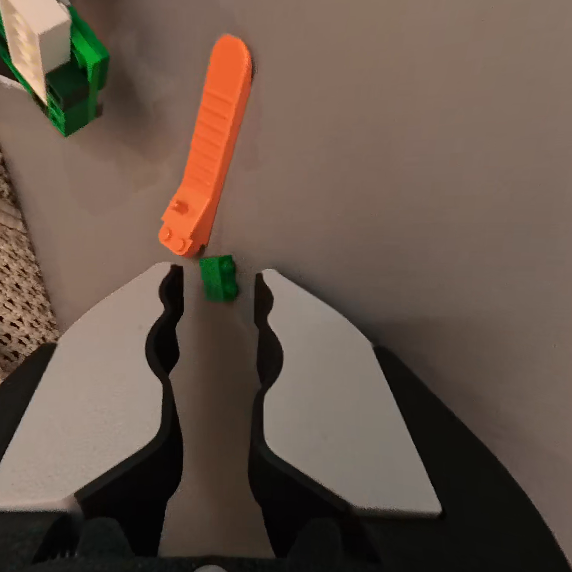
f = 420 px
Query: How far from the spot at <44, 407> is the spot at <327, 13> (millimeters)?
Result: 119 millimeters
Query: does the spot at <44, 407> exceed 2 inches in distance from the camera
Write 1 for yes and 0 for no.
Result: 1
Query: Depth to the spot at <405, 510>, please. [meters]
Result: 0.065 meters
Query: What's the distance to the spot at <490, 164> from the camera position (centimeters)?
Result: 10.7 centimeters
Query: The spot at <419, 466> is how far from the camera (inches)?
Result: 2.8 inches
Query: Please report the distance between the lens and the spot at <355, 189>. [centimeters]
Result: 12.5 centimeters
